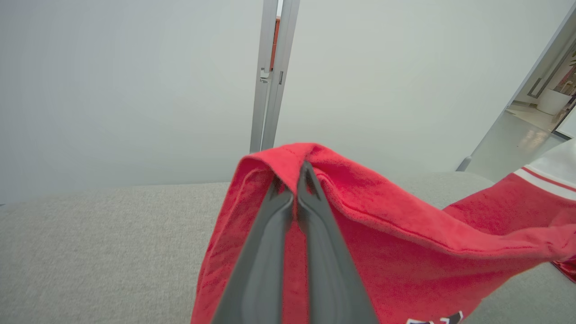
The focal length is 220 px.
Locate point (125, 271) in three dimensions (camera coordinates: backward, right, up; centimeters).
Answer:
(-23.7, -18.1, -13.0)

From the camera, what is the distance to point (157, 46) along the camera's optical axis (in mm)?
471

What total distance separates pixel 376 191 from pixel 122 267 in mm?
285

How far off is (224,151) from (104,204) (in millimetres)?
370

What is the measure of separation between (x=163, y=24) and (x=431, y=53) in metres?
0.730

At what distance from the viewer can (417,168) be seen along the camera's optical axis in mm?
949

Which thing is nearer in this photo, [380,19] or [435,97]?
[380,19]

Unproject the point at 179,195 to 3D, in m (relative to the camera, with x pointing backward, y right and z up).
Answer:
(-0.353, -0.175, -0.066)

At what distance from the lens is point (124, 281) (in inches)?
9.01

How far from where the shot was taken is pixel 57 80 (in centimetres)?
45.4

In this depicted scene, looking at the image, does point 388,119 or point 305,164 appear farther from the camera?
point 388,119

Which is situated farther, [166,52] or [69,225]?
[166,52]

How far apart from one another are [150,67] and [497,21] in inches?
39.56

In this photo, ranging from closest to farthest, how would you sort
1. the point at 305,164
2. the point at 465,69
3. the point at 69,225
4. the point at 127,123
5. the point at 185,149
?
1. the point at 305,164
2. the point at 69,225
3. the point at 127,123
4. the point at 185,149
5. the point at 465,69

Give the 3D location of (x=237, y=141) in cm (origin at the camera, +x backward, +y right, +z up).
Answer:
(-65.6, -14.9, 3.9)

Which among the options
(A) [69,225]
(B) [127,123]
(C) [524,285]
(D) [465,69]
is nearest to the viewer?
(A) [69,225]

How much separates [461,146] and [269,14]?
3.193ft

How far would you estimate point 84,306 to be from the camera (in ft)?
0.665

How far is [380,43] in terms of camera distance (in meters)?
0.599

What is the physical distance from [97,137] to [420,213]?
704 mm

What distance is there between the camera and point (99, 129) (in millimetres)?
534

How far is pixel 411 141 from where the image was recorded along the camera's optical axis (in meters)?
0.850

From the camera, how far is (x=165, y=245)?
0.271 metres
